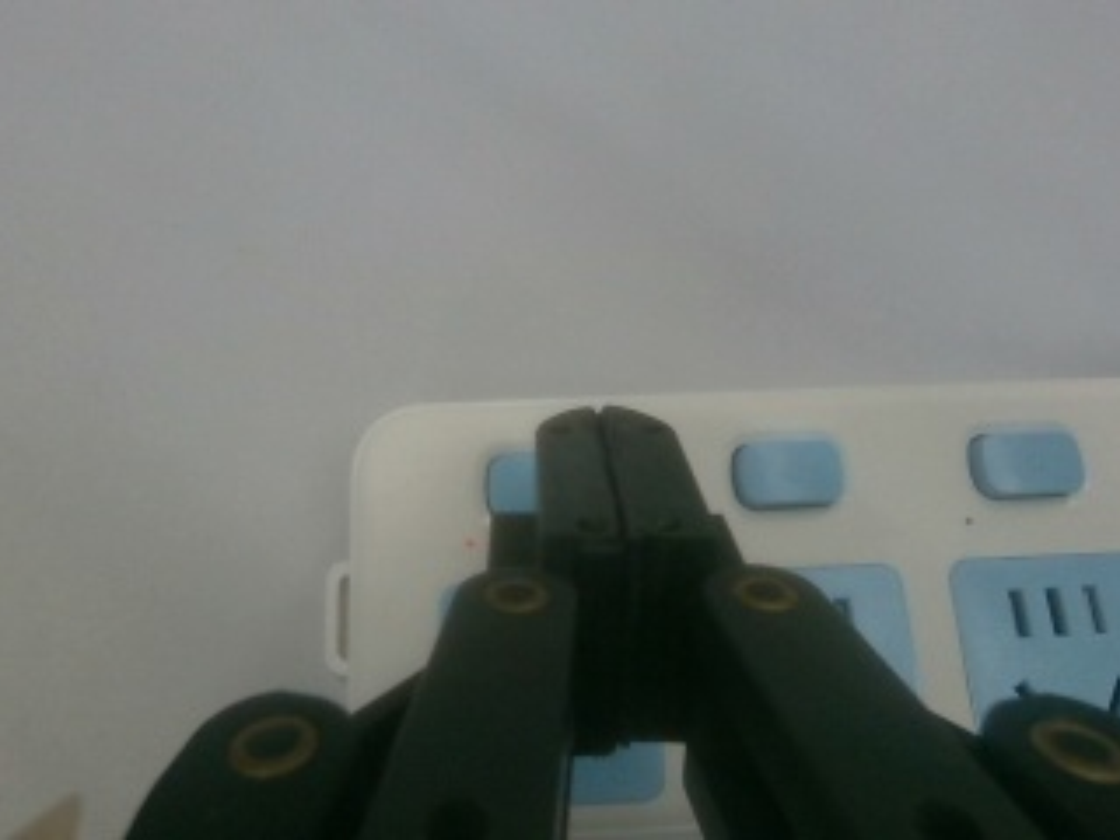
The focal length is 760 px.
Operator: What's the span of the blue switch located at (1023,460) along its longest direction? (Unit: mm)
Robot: 19
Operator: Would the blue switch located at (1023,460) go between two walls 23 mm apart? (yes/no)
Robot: yes
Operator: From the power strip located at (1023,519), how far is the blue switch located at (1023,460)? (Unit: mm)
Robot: 10
